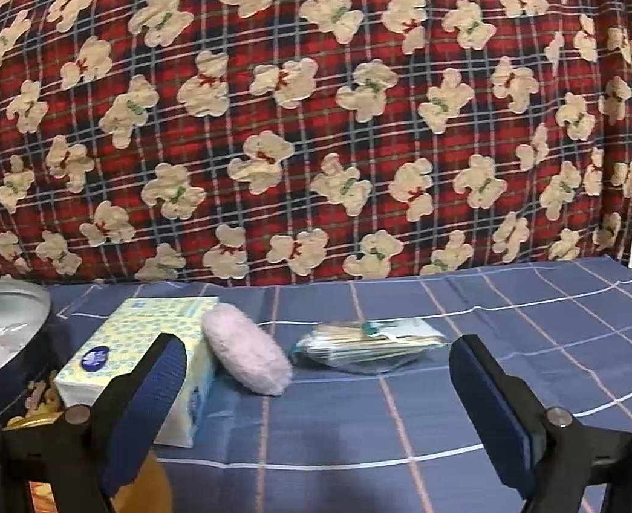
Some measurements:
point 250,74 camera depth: 372 mm
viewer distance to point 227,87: 374 mm
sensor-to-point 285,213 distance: 443 mm
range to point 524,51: 384 mm
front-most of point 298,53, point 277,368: point 277,368
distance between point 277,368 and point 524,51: 483 mm
